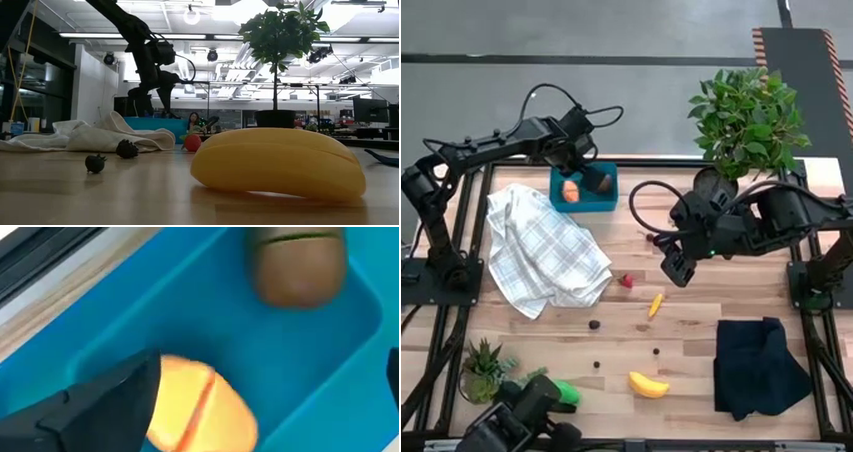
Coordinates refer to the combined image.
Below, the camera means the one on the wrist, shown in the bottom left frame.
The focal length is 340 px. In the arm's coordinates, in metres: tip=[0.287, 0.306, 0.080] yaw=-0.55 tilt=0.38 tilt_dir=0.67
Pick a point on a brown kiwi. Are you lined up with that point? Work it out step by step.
Brown kiwi: at (296, 239)
Spot straight below the gripper: (248, 339)
Offset right in the image ≈ 0.017 m
Offset up in the image ≈ 0.049 m
Image right, in the arm's axes = (cos(yaw), sin(yaw)) = (cos(-0.55), sin(-0.55)) = (0.853, -0.523)
Image up, in the arm's axes = (-sin(yaw), cos(yaw)) = (0.523, 0.853)
Move = offset right * image right + offset up * image up = 0.017 * (0.853, -0.523) + 0.049 * (0.523, 0.853) = (0.040, 0.033) m
Goal = tip + move = (0.287, 0.306) + (0.040, 0.033) = (0.327, 0.339) m
Length of the move = sqrt(0.040^2 + 0.033^2) = 0.052 m
Lined up (within 0.02 m)? 0.052 >= 0.02, so no
